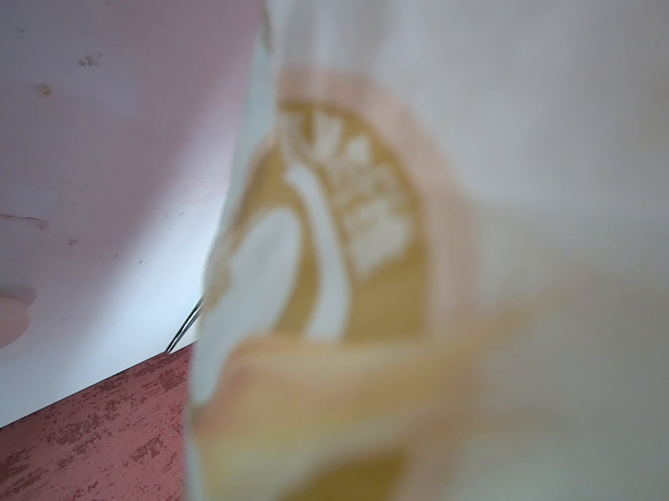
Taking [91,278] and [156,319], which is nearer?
[91,278]

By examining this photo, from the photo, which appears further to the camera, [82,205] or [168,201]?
[168,201]

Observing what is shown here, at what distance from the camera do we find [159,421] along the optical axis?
0.543 meters

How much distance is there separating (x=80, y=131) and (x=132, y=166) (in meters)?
0.036

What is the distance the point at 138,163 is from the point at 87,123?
0.038 meters

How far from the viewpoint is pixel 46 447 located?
0.453 m

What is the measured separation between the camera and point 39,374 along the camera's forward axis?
1.124ft

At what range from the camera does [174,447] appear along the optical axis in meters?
0.535

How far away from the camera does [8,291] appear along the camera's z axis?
0.226 m

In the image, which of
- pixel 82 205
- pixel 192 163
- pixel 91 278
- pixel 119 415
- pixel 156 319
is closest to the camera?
pixel 82 205

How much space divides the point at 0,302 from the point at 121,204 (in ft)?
0.296

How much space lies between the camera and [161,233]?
273 millimetres

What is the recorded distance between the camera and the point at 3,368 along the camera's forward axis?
0.295m

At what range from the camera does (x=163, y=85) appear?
0.171 metres

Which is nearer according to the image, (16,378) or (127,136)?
(127,136)

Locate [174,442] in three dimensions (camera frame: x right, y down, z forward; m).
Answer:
(-0.258, 0.293, 0.537)

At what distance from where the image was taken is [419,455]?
0.071 meters

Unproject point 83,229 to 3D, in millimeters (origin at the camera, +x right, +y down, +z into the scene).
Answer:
(-161, -12, 220)

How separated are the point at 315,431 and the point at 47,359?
0.363 metres

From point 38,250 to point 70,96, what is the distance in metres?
0.110

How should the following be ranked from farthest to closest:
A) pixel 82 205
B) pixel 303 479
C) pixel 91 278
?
1. pixel 91 278
2. pixel 82 205
3. pixel 303 479

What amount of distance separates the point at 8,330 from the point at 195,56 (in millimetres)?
210

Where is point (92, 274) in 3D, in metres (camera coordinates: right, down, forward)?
(-0.185, 0.017, 0.262)
